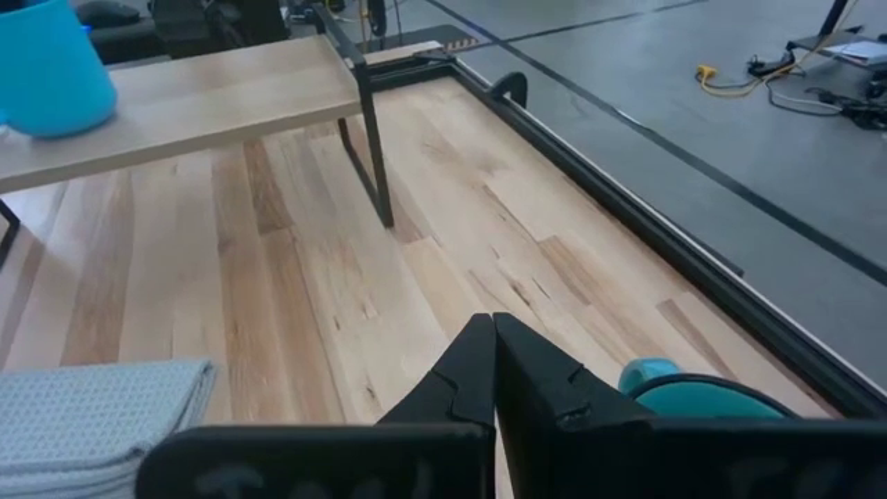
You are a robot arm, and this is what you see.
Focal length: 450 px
Input: Looking down the gripper's axis, how far ahead of the tips is the blue mug at (x=57, y=88)?
Output: 26.7 centimetres
Input: For alignment with the blue mug at (x=57, y=88), how should the TCP move across and up or down in its own frame?
Output: Left 30.9 centimetres, up 5.3 centimetres
